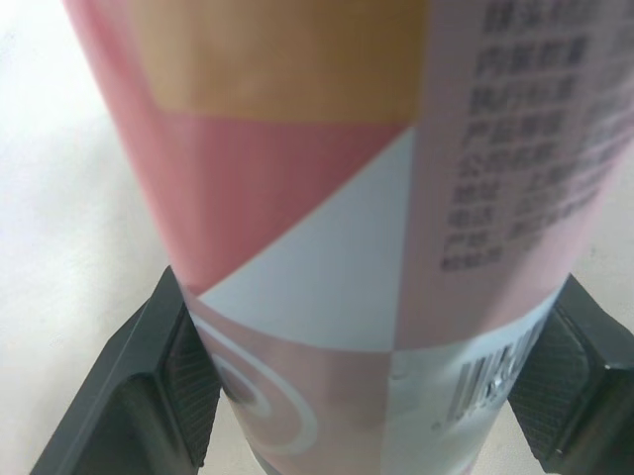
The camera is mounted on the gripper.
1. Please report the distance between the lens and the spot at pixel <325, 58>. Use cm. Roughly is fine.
I'd say 4 cm.
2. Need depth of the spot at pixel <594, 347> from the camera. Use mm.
Estimated at 57 mm.
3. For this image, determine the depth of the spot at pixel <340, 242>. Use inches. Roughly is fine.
Somewhere near 2 in.
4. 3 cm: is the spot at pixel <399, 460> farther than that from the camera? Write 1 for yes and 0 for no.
1
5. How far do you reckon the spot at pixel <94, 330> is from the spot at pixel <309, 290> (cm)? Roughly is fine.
9 cm or so.
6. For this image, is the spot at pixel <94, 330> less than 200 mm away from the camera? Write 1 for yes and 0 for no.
1
